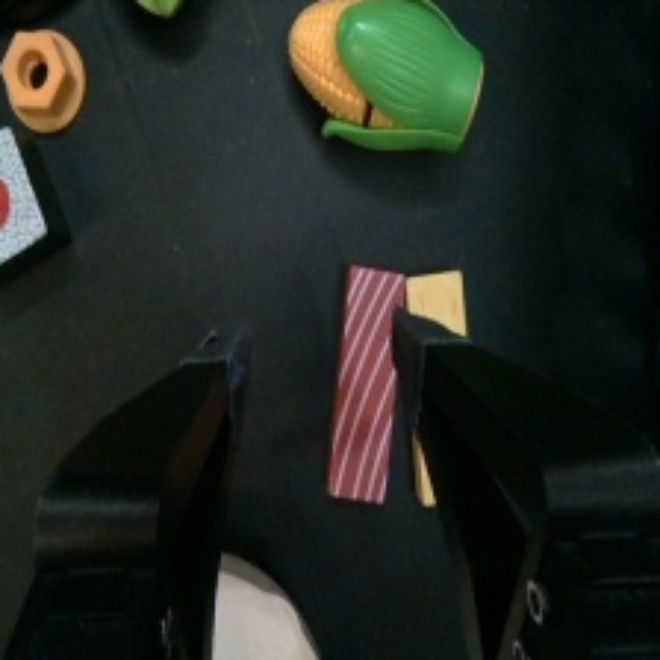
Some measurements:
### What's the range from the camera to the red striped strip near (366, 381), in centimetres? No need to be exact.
20 centimetres.

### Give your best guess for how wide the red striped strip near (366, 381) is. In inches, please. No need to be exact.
1 inch.

